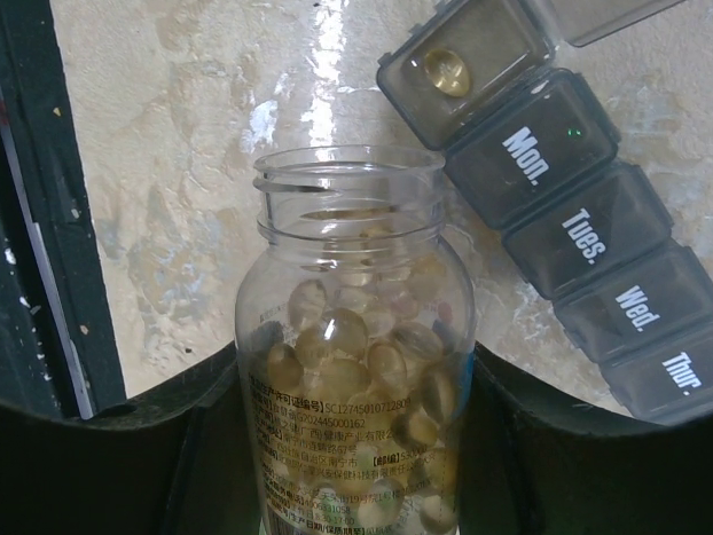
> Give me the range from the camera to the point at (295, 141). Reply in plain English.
I'd say 15.1 cm.
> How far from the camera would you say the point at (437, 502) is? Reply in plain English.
Roughly 9.4 cm.
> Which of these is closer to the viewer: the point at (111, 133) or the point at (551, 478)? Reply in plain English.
The point at (551, 478) is the nearer one.
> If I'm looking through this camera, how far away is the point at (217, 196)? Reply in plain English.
I'd say 16.6 cm.
